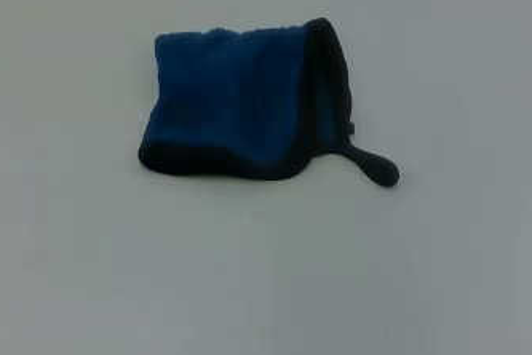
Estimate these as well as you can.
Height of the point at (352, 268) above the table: 0.000 m
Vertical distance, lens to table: 0.465 m
